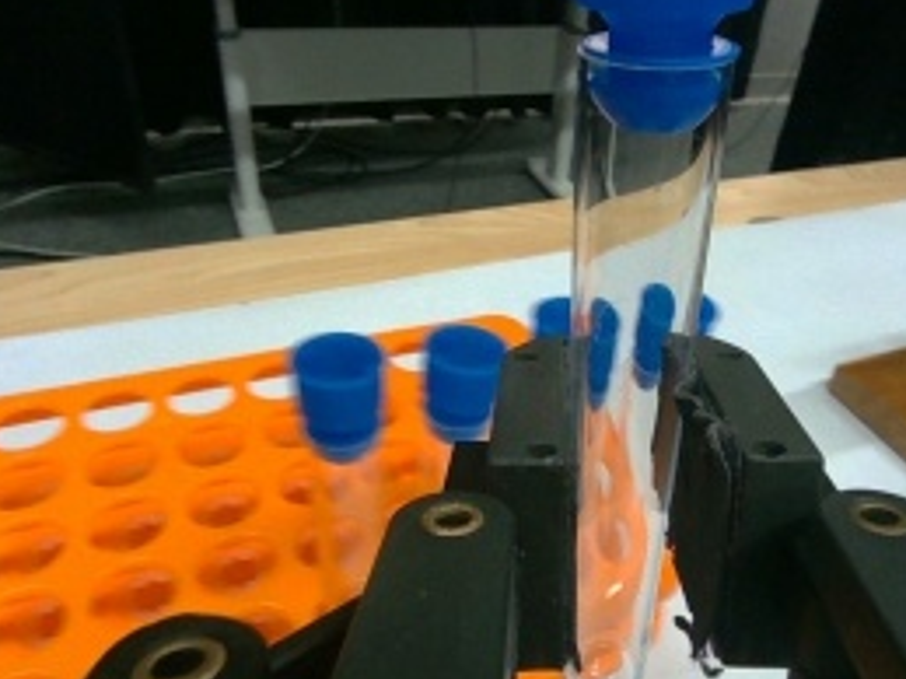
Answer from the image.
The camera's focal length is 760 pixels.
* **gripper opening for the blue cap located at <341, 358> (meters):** 0.013
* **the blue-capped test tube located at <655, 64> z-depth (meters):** 0.066
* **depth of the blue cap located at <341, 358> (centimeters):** 13.1
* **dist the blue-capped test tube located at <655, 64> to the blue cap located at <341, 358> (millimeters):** 83
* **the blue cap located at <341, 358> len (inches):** 0.9
